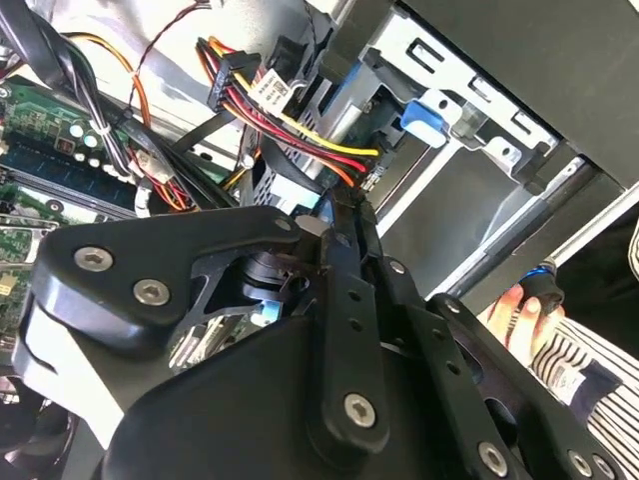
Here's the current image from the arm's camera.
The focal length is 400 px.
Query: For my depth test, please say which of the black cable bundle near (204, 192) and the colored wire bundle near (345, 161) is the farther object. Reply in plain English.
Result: The farther one is the black cable bundle.
